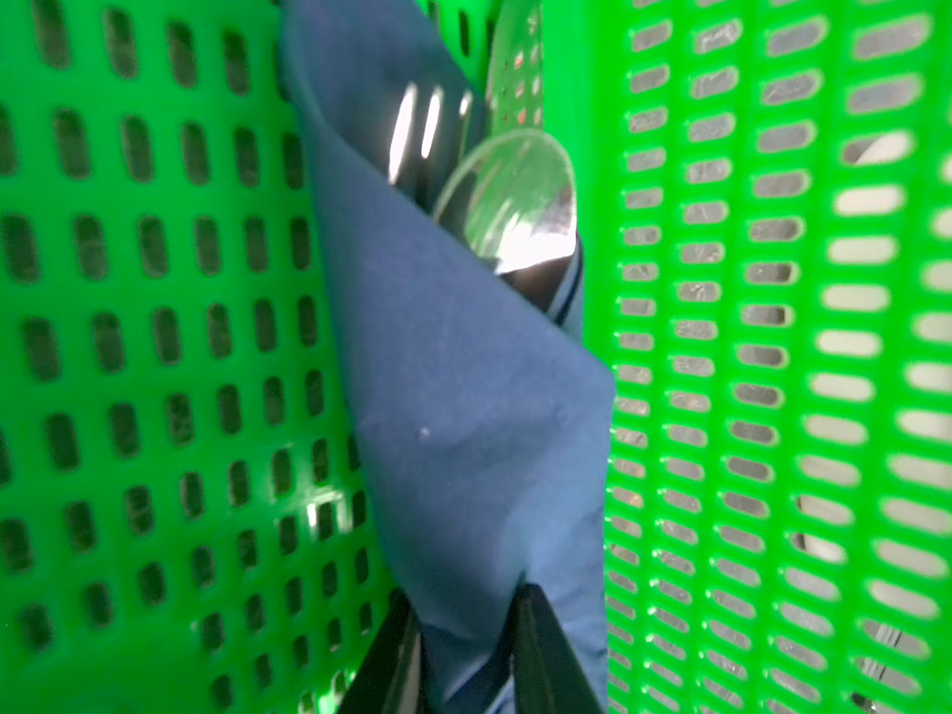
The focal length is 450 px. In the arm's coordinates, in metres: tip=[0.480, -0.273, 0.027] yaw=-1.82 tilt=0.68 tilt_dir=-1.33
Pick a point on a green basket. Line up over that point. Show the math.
Green basket: pixel (63, 319)
Going straight down, the gripper lands at: (463, 615)
Gap right in the picture ~ -0.057 m
Gap up in the picture ~ 0.061 m
Picture right, in the arm's axes = (cos(yaw), sin(yaw)) = (cos(-1.82), sin(-1.82)) = (-0.247, -0.969)
Picture up, in the arm's axes = (-sin(yaw), cos(yaw)) = (0.969, -0.247)
Move = gap right * picture right + gap up * picture up = -0.057 * (-0.247, -0.969) + 0.061 * (0.969, -0.247) = (0.073, 0.040) m
Target = tip + move = (0.480, -0.273) + (0.073, 0.040) = (0.553, -0.233) m
Length of the move = sqrt(0.073**2 + 0.040**2) = 0.083 m
Already lined up (within 0.02 m)? 0.083 >= 0.02, so no
